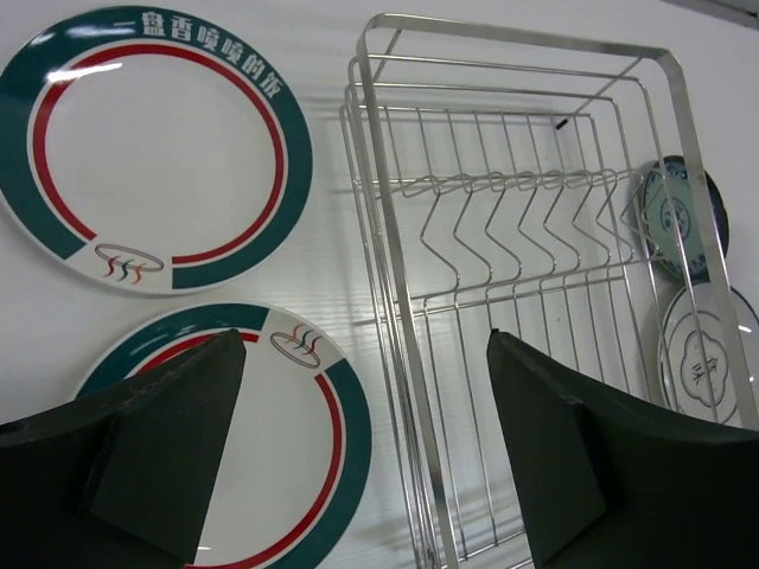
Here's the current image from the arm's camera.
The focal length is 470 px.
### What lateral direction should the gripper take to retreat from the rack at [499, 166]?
Left

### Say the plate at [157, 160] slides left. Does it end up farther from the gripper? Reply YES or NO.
YES

